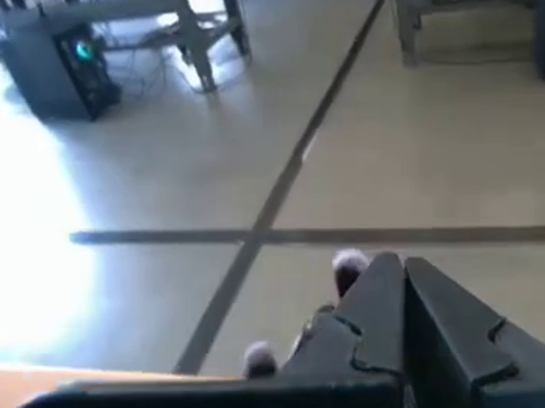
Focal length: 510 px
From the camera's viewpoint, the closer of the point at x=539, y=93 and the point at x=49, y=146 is the point at x=539, y=93.
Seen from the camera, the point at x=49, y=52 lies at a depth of 9 feet.
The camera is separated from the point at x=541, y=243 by 4 feet.
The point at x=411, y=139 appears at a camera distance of 7 feet.
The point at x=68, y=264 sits 6 feet from the camera.
